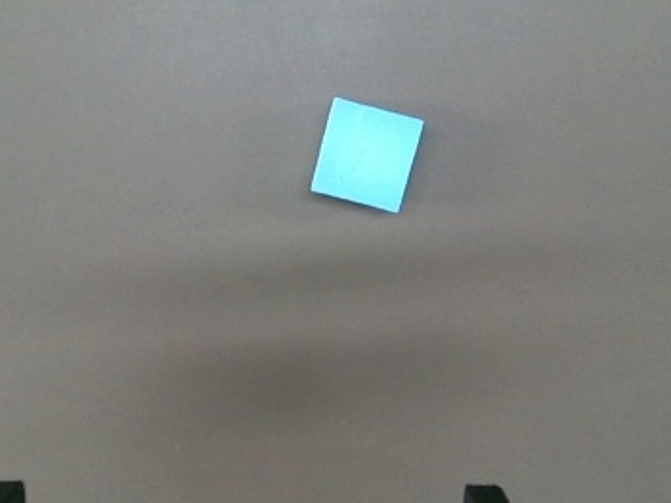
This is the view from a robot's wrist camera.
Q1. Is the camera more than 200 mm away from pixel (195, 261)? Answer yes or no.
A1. Yes.

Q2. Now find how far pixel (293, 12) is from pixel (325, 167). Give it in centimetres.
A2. 11.1 cm.

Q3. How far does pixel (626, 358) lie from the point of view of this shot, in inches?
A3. 22.2 in.

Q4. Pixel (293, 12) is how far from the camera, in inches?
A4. 19.8 in.

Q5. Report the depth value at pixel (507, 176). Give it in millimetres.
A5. 532 mm.

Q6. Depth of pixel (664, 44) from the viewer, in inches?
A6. 20.2 in.

